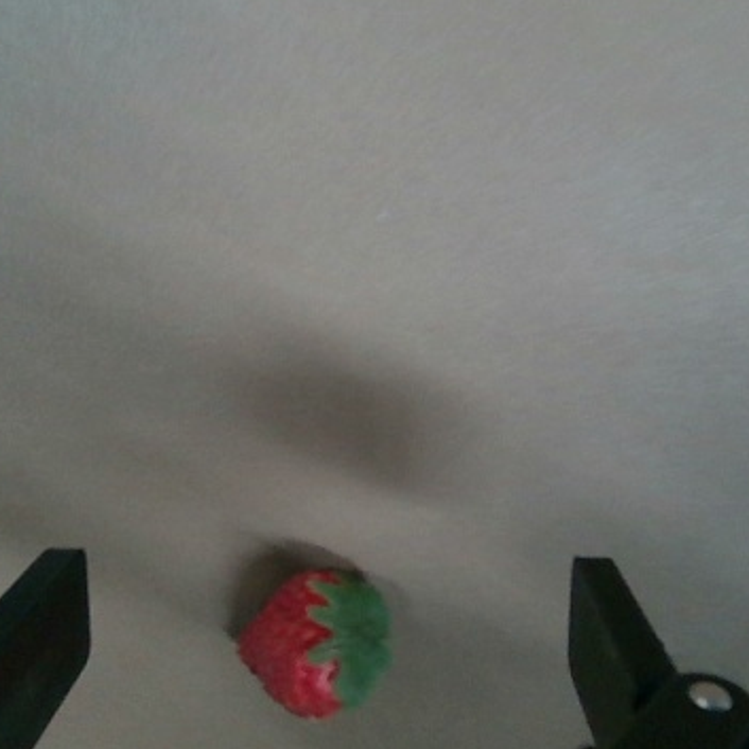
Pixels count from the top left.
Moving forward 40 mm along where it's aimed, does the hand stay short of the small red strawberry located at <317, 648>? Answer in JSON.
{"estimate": false}
